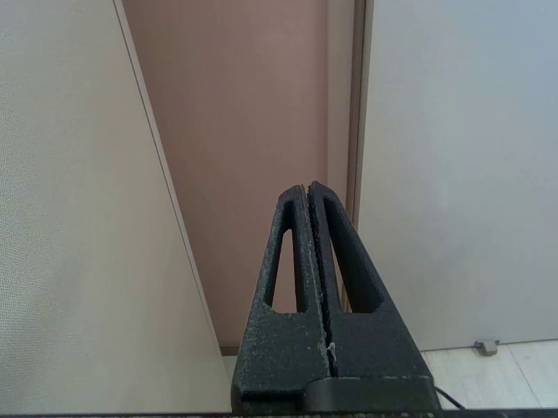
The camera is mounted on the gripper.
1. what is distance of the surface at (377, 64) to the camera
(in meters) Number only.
0.499
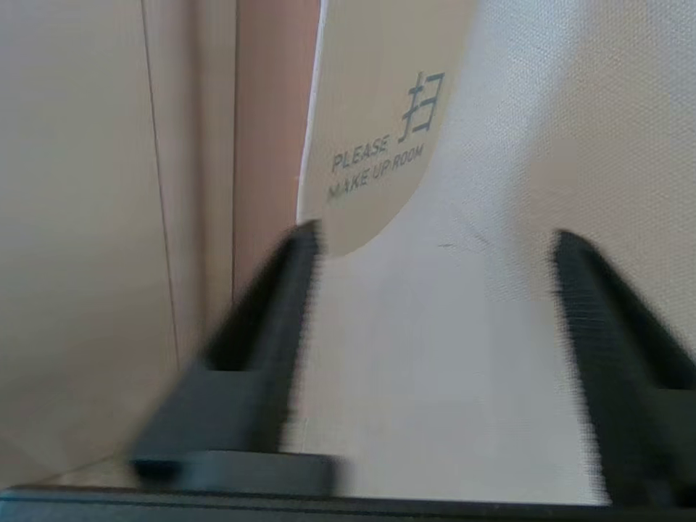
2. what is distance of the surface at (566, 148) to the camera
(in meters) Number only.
0.160
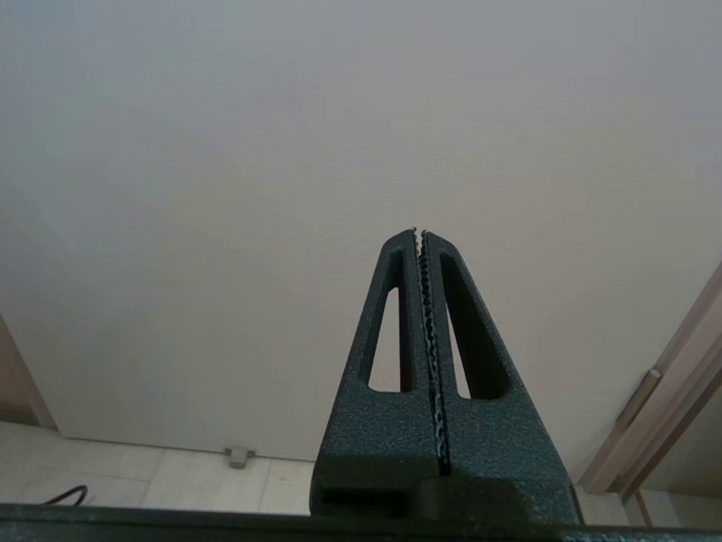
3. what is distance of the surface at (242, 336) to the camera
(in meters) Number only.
0.664
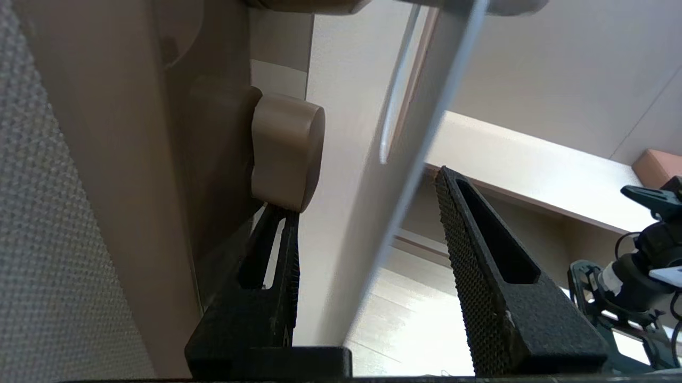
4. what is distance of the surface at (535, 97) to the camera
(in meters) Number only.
1.149
